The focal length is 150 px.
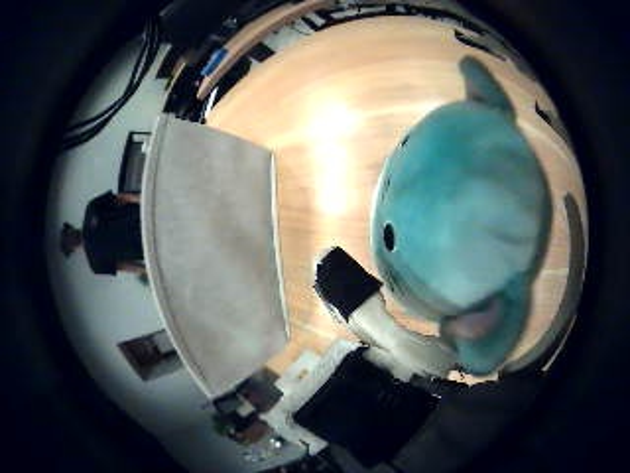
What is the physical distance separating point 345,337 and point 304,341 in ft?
0.259

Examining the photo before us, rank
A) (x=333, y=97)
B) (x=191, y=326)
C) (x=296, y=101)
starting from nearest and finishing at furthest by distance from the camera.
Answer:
1. (x=191, y=326)
2. (x=333, y=97)
3. (x=296, y=101)

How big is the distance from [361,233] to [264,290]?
0.142 meters

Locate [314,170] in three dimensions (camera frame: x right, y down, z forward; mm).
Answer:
(4, -75, 171)

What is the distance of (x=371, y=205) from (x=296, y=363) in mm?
308

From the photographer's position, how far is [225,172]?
5.54 inches

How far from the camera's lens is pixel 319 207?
17.1 centimetres

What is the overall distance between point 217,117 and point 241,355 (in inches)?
22.76

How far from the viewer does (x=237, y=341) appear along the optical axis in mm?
140

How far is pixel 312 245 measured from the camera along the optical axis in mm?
182

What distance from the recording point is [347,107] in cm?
13.8

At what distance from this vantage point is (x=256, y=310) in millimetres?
170

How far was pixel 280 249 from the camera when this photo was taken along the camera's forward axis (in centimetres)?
21.1

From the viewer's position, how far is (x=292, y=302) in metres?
0.210

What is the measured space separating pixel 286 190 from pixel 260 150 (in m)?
0.067

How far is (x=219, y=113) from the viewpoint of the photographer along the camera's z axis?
0.321 m

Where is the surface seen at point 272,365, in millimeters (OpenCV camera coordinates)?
(-92, 323, 272)

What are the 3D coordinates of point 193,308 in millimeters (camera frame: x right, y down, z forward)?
(-111, 73, 107)

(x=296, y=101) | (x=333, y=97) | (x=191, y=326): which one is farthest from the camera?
(x=296, y=101)

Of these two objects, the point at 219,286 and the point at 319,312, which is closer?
the point at 219,286

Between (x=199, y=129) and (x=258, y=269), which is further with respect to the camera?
(x=258, y=269)

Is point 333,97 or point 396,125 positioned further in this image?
point 333,97
